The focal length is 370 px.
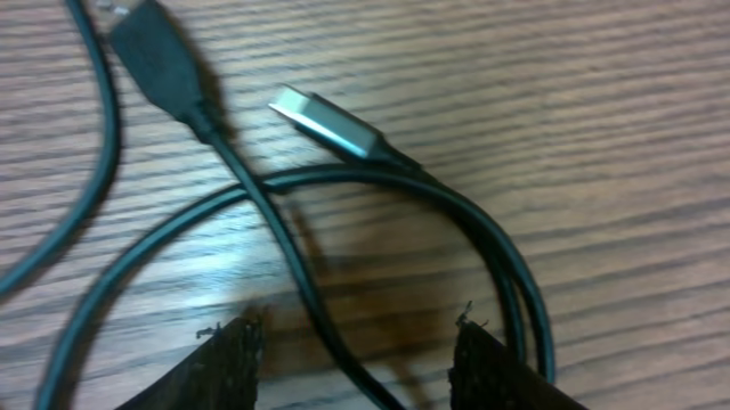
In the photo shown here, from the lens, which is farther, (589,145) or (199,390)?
(589,145)

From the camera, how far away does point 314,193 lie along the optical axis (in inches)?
4.04

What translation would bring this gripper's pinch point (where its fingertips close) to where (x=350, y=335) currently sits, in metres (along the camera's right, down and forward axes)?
(-0.003, 0.002, 0.009)

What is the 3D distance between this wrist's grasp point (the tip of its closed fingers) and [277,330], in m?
0.02

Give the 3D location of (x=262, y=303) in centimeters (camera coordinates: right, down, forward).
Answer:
(-2.7, 2.8, 10.1)

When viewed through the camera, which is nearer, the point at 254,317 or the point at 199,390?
the point at 199,390

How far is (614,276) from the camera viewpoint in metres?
0.11

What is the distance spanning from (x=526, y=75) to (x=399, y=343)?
3.39 inches

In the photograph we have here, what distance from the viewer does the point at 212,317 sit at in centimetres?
10.0

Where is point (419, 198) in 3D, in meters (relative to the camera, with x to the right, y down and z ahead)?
(0.016, -0.001, 0.105)

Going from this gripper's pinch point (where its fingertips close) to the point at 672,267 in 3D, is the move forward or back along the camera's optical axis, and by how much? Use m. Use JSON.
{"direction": "forward", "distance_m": 0.018}

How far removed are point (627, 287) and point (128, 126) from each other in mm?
151

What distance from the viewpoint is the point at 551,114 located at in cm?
10.9

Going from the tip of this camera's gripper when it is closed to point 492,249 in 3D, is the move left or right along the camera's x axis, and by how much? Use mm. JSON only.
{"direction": "right", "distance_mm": 37}

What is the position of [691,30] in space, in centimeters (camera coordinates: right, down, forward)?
(10.1, -5.3, 11.3)

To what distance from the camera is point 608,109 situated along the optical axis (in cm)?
11.1

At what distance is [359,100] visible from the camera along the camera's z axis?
0.10 metres

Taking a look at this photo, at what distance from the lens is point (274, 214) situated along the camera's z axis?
0.317ft

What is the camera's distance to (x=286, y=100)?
9.8 cm

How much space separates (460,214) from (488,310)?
1.19 inches

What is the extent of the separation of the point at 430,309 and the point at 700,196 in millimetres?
92

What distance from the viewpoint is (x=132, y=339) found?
0.10 meters

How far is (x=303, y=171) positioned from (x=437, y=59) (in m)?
0.05

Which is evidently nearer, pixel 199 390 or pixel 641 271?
pixel 199 390

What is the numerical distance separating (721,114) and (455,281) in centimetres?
9.9
